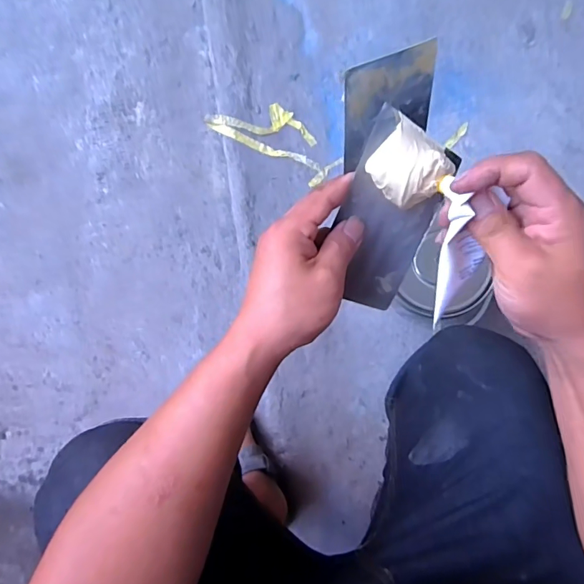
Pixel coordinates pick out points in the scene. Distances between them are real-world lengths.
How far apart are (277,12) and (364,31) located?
15.2cm

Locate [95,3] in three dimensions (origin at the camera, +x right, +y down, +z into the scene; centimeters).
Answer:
(-33.9, -49.7, 77.2)

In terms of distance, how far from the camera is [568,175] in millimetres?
758

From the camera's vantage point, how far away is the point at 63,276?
791 millimetres

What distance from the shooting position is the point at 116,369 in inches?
30.82

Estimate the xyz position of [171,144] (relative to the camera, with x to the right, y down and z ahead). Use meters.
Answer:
(-0.205, -0.251, 0.762)

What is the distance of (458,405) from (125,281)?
0.571 meters

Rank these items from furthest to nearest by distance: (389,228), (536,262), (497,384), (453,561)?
(497,384) > (453,561) > (389,228) > (536,262)

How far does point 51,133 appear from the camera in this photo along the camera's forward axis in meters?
0.793

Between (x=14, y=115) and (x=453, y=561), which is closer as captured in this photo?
(x=453, y=561)

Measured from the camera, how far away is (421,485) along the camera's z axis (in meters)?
0.441

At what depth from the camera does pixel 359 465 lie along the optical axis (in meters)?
0.746

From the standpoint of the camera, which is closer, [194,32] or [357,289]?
[357,289]

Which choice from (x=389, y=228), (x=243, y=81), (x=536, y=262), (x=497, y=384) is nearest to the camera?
(x=536, y=262)

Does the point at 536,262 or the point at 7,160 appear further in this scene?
the point at 7,160

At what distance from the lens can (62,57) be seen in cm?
79.2

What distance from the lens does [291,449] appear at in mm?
735

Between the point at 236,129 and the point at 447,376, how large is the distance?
0.516 m

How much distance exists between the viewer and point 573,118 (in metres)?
0.756

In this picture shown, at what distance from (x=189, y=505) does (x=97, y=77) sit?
76.3cm

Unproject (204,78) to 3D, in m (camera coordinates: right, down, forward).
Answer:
(-0.147, -0.362, 0.759)

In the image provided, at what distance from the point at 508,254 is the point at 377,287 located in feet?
0.369
